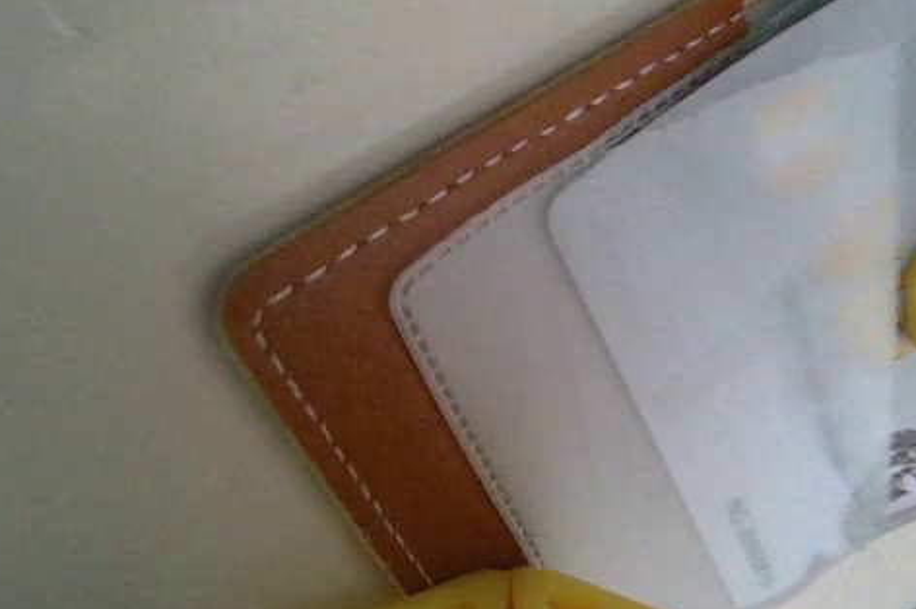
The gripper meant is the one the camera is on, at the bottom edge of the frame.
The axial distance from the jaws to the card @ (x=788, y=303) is 0.6 in.
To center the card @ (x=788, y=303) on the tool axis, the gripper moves 1.3 in to the right and 1.3 in up.
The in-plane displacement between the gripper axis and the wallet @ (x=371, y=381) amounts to 0.5 in to the left and 1.4 in up.
